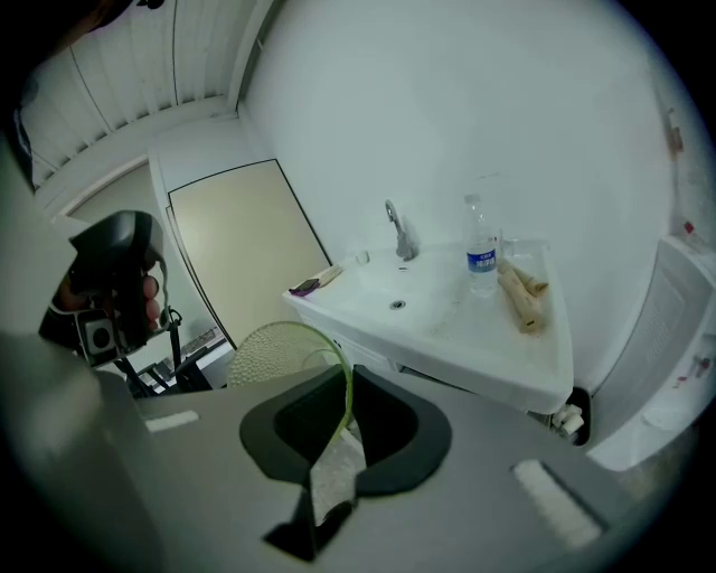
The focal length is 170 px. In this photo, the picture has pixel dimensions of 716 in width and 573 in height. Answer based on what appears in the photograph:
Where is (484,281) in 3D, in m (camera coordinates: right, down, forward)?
(0.279, -0.005, 0.314)

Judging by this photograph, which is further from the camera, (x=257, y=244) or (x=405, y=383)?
(x=257, y=244)

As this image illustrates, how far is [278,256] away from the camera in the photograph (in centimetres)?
113.1

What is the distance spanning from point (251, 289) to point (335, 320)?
85.5 centimetres

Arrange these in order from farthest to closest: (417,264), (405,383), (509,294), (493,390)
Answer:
1. (417,264)
2. (509,294)
3. (493,390)
4. (405,383)

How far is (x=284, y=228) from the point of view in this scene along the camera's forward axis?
1.162 m

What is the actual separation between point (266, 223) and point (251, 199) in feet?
0.721

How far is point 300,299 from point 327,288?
0.536 feet

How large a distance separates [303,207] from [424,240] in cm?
97.7

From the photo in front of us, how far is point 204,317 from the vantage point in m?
1.496

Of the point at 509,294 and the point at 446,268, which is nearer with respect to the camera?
the point at 509,294

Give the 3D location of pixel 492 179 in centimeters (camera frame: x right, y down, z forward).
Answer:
(41.8, -31.8, 38.4)

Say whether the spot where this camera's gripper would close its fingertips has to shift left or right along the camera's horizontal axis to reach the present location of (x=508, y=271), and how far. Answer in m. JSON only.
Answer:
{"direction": "right", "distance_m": 0.378}

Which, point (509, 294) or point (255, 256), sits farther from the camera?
point (255, 256)

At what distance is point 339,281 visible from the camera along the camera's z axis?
854mm

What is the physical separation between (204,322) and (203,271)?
1.091 m

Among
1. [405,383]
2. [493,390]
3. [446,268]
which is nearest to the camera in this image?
[405,383]

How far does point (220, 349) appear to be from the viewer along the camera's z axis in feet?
5.011

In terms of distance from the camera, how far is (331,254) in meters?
1.271

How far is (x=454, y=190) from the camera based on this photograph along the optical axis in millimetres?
490

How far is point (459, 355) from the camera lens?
21.5 cm

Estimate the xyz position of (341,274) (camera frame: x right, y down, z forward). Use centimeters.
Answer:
(-7.7, -4.8, 90.9)

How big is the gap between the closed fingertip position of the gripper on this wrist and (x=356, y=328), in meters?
0.285

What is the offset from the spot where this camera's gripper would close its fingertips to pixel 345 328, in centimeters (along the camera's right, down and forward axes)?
(-2.2, 6.5, 33.0)

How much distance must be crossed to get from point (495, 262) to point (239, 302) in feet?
4.148

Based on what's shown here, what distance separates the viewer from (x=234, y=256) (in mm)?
972

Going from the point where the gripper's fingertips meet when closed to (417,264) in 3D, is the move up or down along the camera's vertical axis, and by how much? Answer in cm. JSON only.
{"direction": "up", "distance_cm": 12.9}
